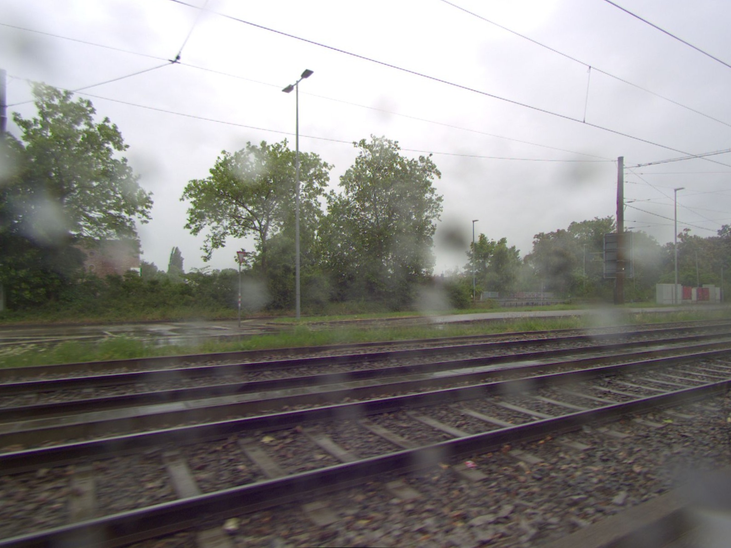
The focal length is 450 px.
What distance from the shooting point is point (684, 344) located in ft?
35.3

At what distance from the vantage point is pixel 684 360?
876 cm

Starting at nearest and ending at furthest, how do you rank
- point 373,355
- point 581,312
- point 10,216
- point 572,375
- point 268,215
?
point 572,375 → point 373,355 → point 581,312 → point 10,216 → point 268,215

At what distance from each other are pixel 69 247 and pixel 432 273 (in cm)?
2924

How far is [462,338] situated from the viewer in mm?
11708

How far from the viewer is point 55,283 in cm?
2296

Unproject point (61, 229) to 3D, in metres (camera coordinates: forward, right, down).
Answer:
(23.58, -16.34, -2.30)

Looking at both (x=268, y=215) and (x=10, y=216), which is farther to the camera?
(x=268, y=215)

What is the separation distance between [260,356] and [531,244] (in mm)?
63659

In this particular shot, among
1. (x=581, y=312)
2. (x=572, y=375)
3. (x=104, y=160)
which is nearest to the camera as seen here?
(x=572, y=375)

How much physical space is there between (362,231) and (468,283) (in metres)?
13.2

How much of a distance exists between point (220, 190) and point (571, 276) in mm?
54775

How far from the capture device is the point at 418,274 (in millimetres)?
41415

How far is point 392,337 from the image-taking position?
35.4 feet

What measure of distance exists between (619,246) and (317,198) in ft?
77.7

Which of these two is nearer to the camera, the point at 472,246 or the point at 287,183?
the point at 287,183

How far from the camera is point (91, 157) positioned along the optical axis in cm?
2076

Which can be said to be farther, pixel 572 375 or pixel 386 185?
pixel 386 185

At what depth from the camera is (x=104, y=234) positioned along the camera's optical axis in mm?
26665

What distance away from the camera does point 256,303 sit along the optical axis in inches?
1157

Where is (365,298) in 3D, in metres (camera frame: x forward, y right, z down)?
(36.09, 0.01, 1.85)

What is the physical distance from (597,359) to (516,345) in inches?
91.0

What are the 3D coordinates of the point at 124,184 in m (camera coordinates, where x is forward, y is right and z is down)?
(22.80, -12.42, -4.42)
